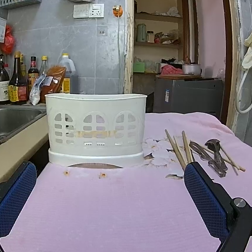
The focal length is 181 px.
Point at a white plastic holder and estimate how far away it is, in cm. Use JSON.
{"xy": [96, 131], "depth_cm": 31.0}
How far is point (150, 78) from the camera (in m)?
2.250
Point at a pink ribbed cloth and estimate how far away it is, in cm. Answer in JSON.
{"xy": [108, 208], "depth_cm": 21.6}
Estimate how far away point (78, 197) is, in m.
0.236
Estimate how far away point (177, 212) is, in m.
0.200
